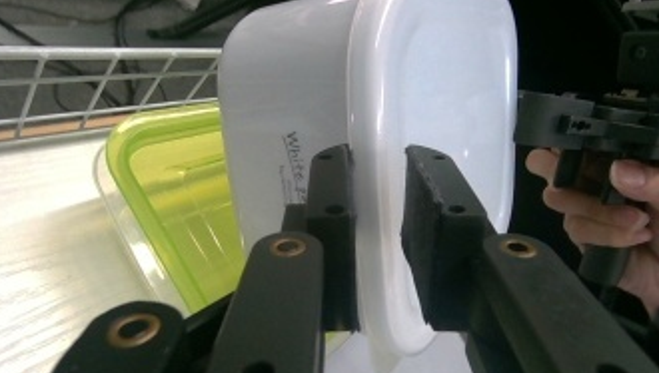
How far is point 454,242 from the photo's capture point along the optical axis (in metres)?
0.080

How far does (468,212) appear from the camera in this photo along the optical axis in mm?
79

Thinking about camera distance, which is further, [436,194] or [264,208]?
[264,208]

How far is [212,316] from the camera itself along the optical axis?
72 mm

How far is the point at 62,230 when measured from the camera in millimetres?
176

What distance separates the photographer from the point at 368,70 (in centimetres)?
10.9

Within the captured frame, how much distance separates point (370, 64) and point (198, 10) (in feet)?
5.246

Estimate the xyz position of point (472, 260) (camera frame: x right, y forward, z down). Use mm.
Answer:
(27, 81, 14)

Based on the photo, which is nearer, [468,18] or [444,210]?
[444,210]

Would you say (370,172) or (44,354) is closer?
(370,172)

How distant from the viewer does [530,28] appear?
1.122m

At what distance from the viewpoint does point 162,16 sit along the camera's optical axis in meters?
1.553

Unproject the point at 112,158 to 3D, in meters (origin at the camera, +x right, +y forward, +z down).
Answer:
(-0.075, 0.153, -0.010)

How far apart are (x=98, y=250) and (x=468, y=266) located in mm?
157

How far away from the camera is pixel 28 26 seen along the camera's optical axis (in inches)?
46.84

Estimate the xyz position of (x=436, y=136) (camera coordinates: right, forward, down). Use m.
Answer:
(0.041, 0.163, -0.019)

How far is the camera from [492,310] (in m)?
0.072

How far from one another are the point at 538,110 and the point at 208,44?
1605 millimetres

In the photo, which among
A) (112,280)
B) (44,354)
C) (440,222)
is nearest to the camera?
(440,222)

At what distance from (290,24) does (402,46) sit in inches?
1.60

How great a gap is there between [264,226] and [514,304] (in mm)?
114

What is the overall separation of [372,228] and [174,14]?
1712mm

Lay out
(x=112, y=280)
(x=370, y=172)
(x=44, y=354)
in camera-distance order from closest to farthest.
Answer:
1. (x=370, y=172)
2. (x=44, y=354)
3. (x=112, y=280)
